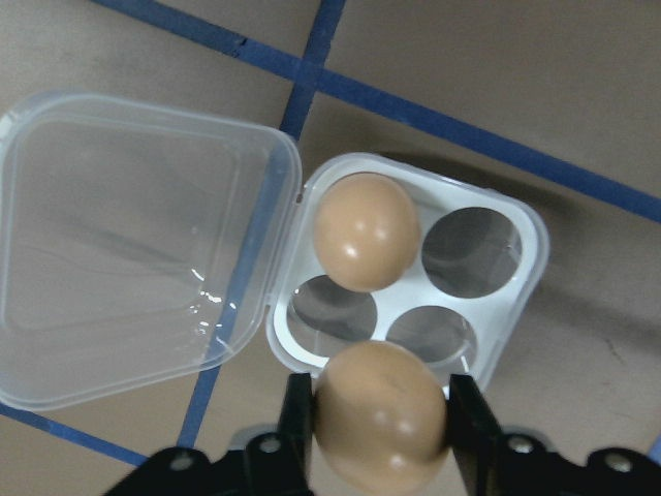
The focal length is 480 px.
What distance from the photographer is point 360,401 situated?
0.14 metres

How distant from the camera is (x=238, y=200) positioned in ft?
0.74

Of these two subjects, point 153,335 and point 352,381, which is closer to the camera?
point 352,381

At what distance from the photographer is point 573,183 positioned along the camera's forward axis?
0.21 metres

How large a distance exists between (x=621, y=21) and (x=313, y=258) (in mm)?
158

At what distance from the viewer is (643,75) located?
7.79 inches

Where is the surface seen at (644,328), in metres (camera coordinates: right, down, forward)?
(0.151, 0.039, 0.232)

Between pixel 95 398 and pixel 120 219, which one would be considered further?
pixel 95 398

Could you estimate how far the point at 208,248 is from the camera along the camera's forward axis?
235 mm

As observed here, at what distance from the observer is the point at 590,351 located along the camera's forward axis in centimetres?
23.8

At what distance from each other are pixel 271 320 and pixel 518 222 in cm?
11.2

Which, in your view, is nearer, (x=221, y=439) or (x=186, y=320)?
(x=186, y=320)

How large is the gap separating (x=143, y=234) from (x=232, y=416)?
4.44 inches

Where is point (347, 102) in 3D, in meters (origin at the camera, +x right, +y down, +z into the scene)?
(0.006, -0.064, 0.211)

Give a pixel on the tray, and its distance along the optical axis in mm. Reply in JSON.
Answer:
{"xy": [515, 301], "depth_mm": 199}

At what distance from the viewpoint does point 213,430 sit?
27.1cm

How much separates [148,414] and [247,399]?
0.06 m

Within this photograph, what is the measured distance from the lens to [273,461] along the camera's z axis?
0.342ft
